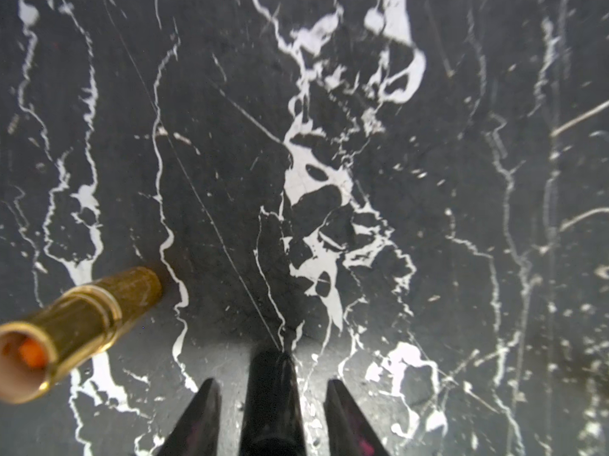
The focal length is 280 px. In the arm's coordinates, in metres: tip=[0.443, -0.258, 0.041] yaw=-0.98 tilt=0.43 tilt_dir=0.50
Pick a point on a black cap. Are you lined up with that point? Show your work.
Black cap: pixel (272, 423)
Where the gripper would land: (276, 395)
Error right in the image ≈ -0.002 m
Error up in the image ≈ 0.001 m
Image right, in the arm's axes = (cos(yaw), sin(yaw)) = (cos(-0.98), sin(-0.98)) = (0.557, -0.830)
Image up, in the arm's axes = (-sin(yaw), cos(yaw)) = (0.830, 0.557)
Move = error right * image right + error up * image up = -0.002 * (0.557, -0.830) + 0.001 * (0.830, 0.557) = (0.000, 0.002) m
Goal = tip + move = (0.443, -0.258) + (0.000, 0.002) = (0.443, -0.256) m
Length of the move = sqrt(0.000^2 + 0.002^2) = 0.002 m
Lined up (within 0.02 m)? 0.002 < 0.02, so yes
